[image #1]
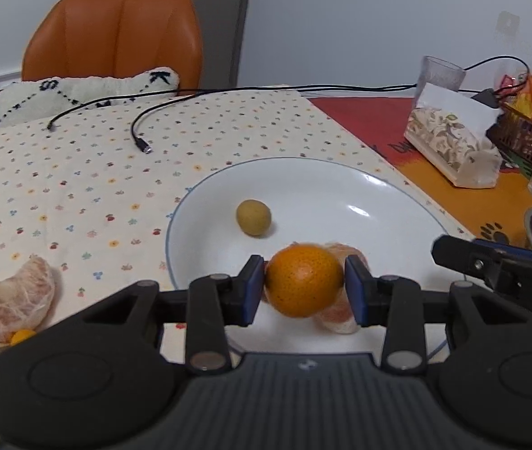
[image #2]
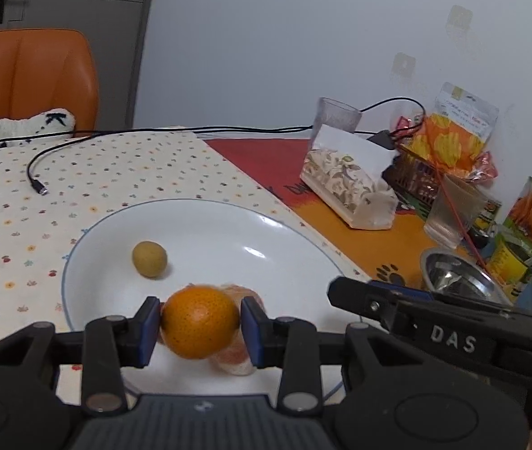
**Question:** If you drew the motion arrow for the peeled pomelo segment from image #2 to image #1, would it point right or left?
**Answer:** right

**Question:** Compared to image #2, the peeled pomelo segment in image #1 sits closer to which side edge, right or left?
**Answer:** right

